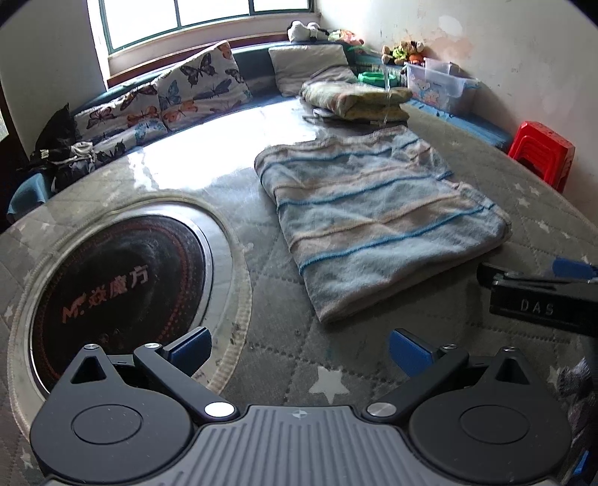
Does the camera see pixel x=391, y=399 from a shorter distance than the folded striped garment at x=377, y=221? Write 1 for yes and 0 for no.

1

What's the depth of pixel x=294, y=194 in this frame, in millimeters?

Around 240 mm

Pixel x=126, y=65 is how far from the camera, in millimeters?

Around 1565 mm

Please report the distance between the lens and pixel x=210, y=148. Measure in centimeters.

Around 38.9 cm

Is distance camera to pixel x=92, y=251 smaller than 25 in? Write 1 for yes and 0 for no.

1

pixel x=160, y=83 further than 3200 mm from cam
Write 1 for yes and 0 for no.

0

